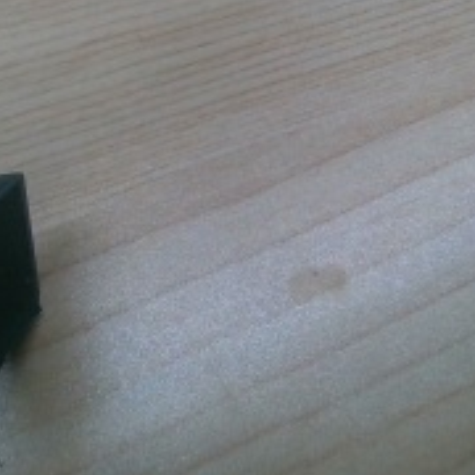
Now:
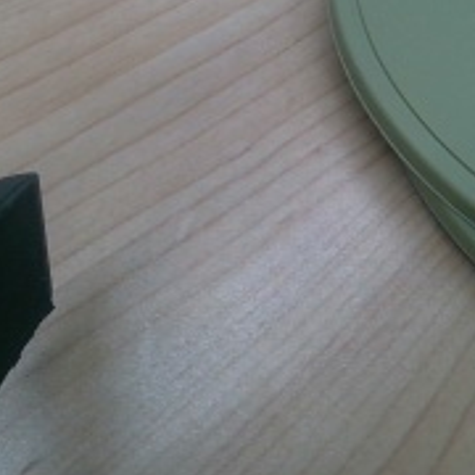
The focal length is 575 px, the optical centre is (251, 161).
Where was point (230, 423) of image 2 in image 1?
out of view
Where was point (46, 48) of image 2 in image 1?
out of view
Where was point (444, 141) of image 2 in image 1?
out of view
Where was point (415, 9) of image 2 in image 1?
out of view
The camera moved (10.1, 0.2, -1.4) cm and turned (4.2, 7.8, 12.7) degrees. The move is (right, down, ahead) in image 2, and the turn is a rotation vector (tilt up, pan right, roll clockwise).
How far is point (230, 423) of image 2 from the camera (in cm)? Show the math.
Same point in image 1: out of view, so can't triangulate
Estimated depth ≈ 10.1 cm
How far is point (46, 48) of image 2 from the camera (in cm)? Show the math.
Same point in image 1: out of view, so can't triangulate
Estimated depth ≈ 14.3 cm
